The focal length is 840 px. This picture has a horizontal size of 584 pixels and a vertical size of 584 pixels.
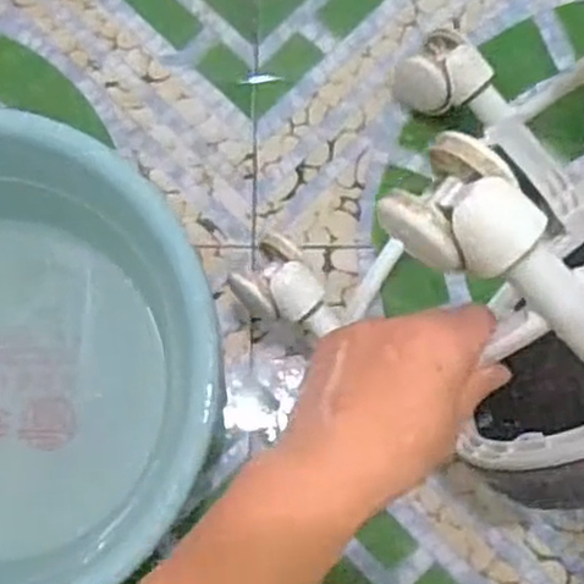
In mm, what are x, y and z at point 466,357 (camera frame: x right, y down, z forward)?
(74, 29, 376)

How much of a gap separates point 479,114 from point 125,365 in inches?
12.88

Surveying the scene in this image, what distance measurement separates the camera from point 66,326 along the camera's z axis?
64.9 cm

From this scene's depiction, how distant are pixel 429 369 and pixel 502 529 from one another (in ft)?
1.080

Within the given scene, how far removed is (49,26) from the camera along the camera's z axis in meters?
0.703

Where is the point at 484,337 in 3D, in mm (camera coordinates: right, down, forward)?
(85, 22, 392)

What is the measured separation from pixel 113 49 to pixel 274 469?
0.486 meters

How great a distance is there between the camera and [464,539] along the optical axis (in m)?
0.634

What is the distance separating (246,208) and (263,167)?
3.6cm

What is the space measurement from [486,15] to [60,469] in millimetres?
492

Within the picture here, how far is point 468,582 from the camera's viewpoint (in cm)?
62.9

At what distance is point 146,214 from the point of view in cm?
54.4

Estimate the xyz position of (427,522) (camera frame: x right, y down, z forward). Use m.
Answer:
(0.101, 0.175, 0.638)

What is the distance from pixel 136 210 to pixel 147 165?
0.489 ft

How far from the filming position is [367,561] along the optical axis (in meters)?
0.629

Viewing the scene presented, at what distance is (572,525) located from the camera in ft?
2.096

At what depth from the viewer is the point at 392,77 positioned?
71.4cm

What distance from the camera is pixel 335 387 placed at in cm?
36.4
